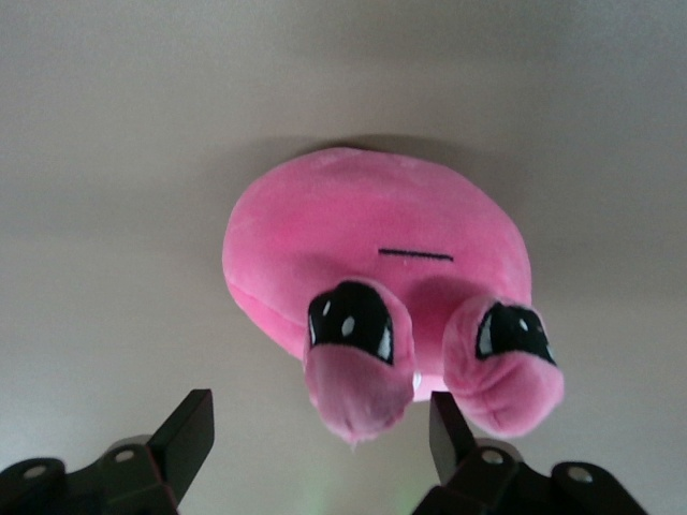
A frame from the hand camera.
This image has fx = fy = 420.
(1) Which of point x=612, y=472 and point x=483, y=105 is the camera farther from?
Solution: Point x=612, y=472.
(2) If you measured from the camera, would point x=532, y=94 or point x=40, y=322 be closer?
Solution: Point x=532, y=94.
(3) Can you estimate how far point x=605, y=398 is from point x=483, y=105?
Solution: 33.4 cm.
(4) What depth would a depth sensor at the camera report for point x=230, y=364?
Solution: 39.4 cm.
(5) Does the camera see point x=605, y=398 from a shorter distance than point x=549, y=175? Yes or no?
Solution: No.
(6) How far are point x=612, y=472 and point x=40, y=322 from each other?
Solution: 63.1 cm.
